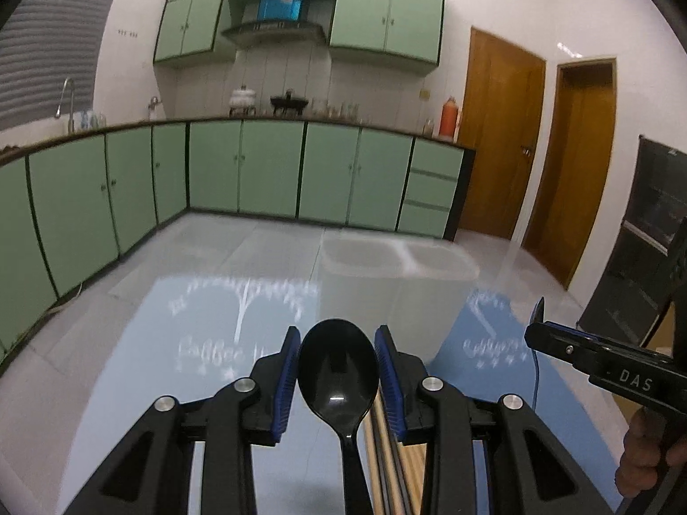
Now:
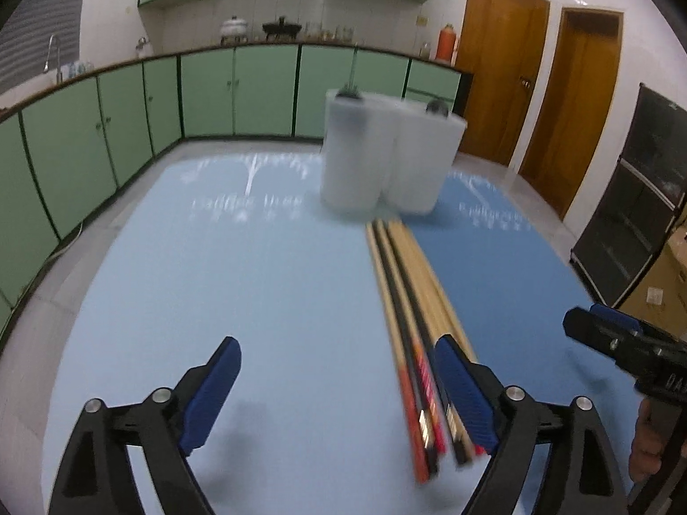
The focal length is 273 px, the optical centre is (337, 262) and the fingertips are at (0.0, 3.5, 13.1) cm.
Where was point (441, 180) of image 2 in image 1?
[448, 332]
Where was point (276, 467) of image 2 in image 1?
out of view
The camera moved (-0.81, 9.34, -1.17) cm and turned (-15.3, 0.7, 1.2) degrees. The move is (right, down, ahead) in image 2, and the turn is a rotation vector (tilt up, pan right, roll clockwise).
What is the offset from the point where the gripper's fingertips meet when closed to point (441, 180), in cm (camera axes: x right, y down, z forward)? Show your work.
Match in image 1: (448, 332)
Lens distortion: too large to triangulate
Estimated depth ≈ 28.9 cm
Right of the camera ≈ 12.0 cm
Down from the camera ≈ -9.5 cm
From the fingertips = (right, down, depth) - fingertips = (12.0, -9.5, 28.9) - (0.0, 3.5, 13.1) = (12.0, -13.0, 15.8) cm
Between the fingers? no
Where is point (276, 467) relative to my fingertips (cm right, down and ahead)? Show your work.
Match in image 1: out of view, so can't triangulate
Estimated depth ≈ 11.4 cm
Right of the camera ≈ -3.3 cm
Down from the camera ≈ 11.0 cm
From the fingertips = (right, down, depth) - fingertips = (-3.3, 11.0, 11.4) - (0.0, 3.5, 13.1) = (-3.3, 7.5, -1.7) cm
Between the fingers? no
